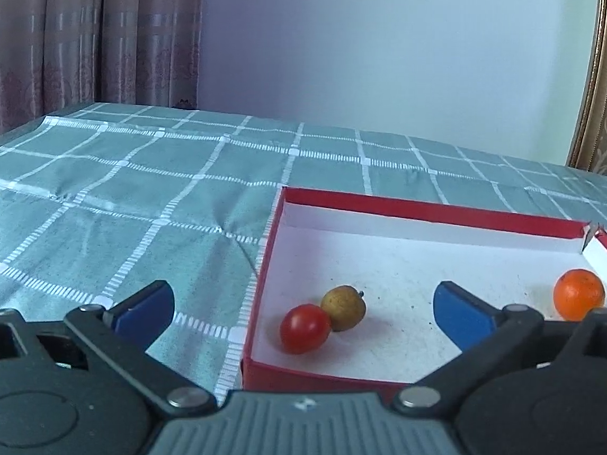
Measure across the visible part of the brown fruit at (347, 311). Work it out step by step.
True span ≈ 2.6 cm
Opposite edges: (334, 287), (355, 326)
Span in the image = √((355 - 334)² + (326 - 287)²) = 44 px
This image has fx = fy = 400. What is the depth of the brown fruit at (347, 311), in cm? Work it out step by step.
Depth = focal length × true span / span in the image = 400 × 2.6 / 44 = 23.6 cm
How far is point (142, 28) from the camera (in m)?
1.063
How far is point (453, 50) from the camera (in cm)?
104.0
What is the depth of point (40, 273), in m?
0.223
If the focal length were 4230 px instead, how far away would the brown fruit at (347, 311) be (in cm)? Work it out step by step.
Depth = focal length × true span / span in the image = 4230 × 2.6 / 44 = 250.0 cm
